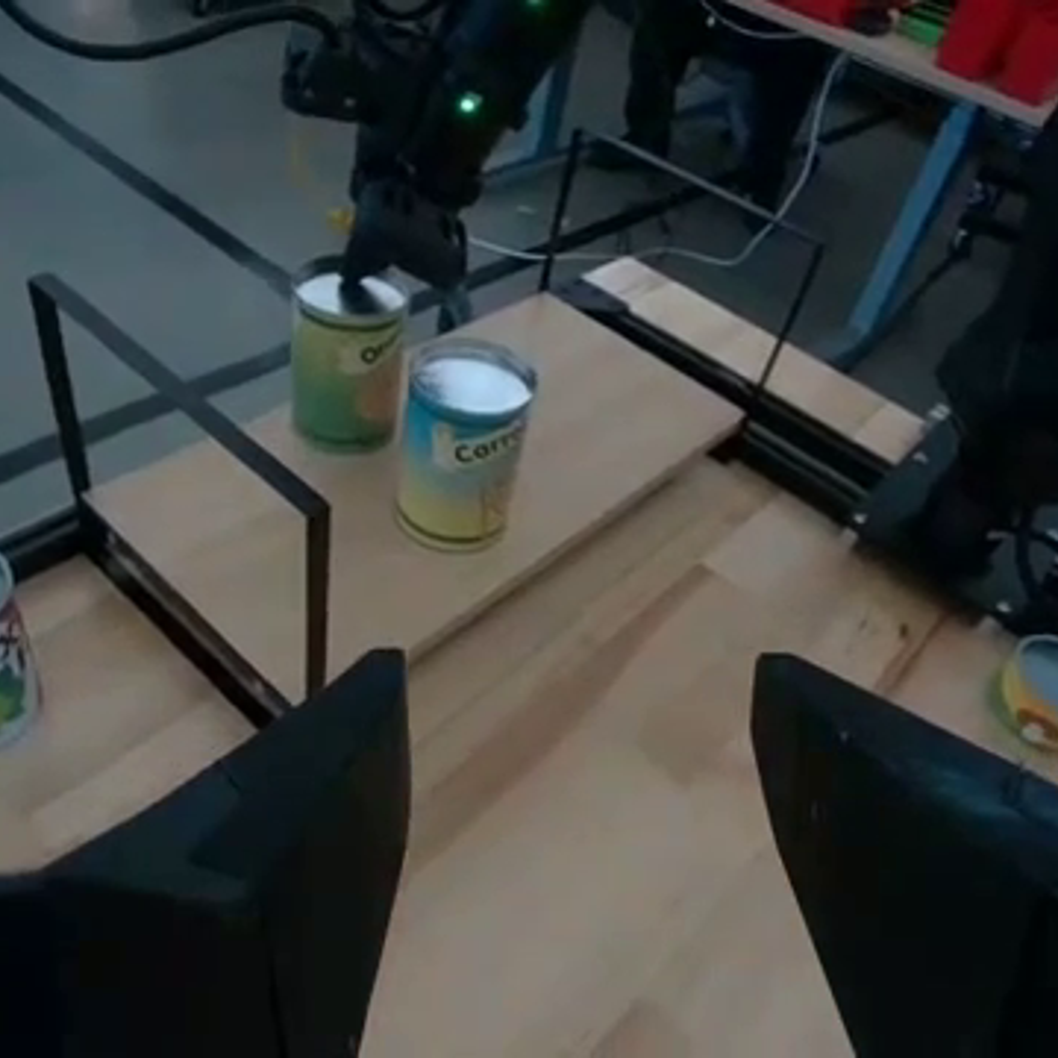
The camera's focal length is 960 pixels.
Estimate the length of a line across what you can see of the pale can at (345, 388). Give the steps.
Actual span ≈ 9.7 cm
Endpoints: (343, 448), (349, 286)
Apparent span = sqrt((349 - 343)^2 + (448 - 286)^2) = 162 px
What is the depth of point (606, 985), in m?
0.427
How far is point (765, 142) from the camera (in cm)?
287.2
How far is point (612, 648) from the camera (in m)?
0.570
